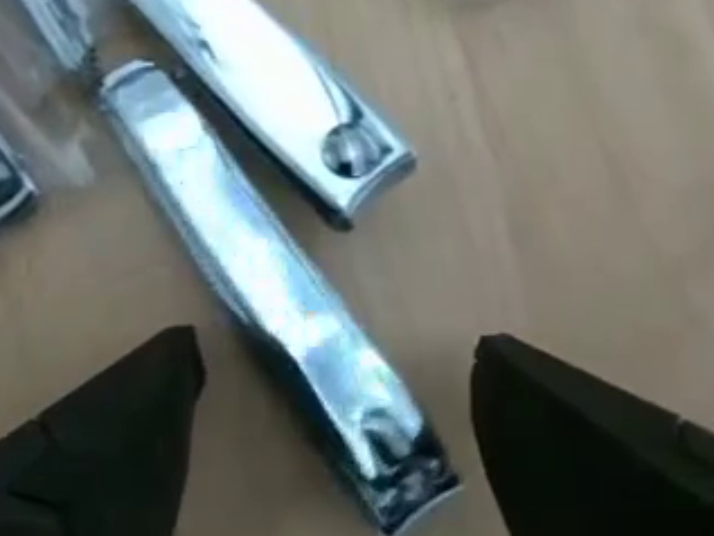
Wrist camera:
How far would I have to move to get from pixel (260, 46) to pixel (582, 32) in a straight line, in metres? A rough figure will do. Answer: Roughly 0.05 m in a straight line.
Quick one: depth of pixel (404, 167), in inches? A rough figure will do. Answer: Close to 4 in.
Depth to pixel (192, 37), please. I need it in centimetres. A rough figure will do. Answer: 10 cm, roughly.
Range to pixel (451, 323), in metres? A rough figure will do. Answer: The camera is 0.11 m from pixel (451, 323).
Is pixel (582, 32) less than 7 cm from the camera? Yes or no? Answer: No.
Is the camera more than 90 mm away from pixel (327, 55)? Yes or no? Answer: Yes.
